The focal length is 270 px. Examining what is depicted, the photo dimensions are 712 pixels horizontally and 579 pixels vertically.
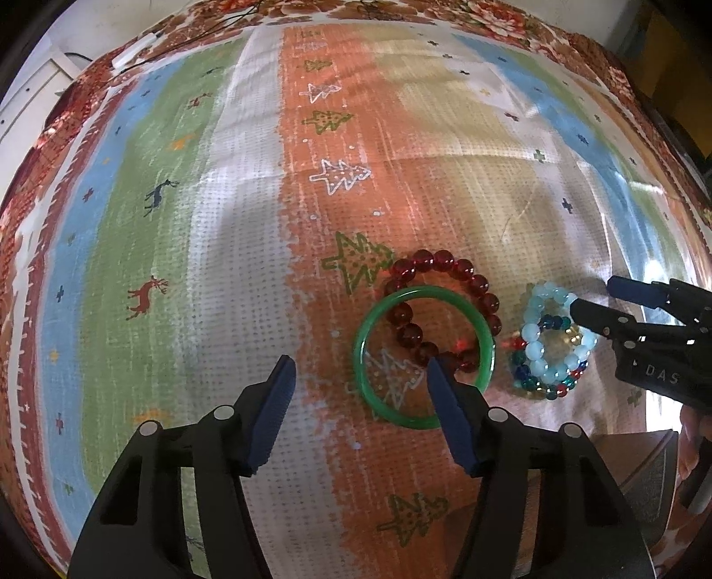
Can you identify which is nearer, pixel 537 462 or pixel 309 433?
pixel 537 462

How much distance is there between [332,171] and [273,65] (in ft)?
0.726

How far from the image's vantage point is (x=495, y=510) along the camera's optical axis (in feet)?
0.127

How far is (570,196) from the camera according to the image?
184 mm

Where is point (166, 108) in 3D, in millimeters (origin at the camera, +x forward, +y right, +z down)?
(211, -238, -228)

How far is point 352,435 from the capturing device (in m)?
0.123

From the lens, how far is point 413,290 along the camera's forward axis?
0.140m

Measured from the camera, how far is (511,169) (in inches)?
7.42

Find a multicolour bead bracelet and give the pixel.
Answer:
(541, 387)

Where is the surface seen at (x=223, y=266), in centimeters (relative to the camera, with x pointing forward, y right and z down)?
(14.8, -8.2, -1.7)

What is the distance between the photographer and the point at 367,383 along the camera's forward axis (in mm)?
128

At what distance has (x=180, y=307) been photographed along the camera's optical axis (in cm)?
13.7

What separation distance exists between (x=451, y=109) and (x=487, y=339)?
8.65 inches

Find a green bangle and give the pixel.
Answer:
[487, 356]

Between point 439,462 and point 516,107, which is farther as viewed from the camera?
point 516,107

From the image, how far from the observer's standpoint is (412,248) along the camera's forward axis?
6.41 inches

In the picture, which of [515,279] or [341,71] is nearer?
[515,279]

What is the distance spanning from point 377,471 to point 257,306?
107mm

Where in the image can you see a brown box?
(645, 472)

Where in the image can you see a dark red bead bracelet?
(445, 307)

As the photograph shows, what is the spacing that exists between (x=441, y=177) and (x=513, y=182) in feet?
0.212

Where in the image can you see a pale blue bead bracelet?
[556, 339]
